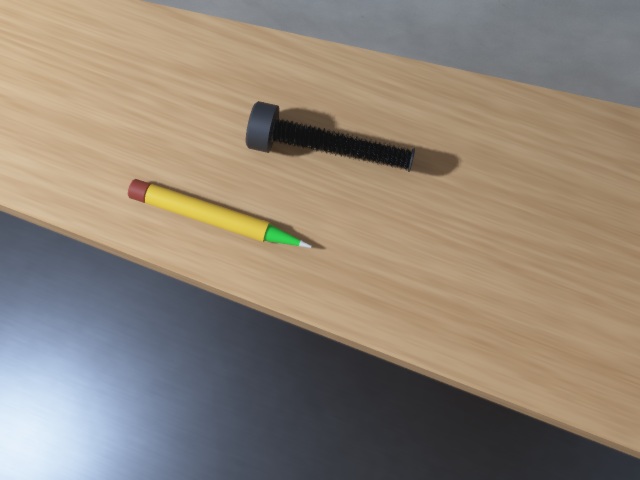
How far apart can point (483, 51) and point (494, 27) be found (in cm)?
3.1

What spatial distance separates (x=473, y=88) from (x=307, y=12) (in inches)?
4.69

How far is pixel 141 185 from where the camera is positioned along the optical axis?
0.534 metres

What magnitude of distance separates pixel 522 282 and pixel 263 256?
0.529ft

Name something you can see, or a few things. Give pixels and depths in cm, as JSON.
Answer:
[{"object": "marker", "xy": [210, 213], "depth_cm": 52.9}]

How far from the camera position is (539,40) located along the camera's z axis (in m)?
0.509

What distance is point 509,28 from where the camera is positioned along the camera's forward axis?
50.4cm

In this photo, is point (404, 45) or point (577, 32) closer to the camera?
point (577, 32)

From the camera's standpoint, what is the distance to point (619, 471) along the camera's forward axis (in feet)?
4.264

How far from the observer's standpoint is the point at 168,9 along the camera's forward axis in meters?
0.578

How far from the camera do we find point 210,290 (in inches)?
21.70

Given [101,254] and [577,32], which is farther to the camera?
[101,254]

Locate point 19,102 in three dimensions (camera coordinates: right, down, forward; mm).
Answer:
(-197, -90, 562)

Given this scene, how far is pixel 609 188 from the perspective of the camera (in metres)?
0.546

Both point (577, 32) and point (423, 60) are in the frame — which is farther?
point (423, 60)

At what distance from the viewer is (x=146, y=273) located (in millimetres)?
1379

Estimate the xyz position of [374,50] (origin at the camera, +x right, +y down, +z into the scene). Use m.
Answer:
(0.036, -0.126, 0.570)

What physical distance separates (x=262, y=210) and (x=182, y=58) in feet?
0.389
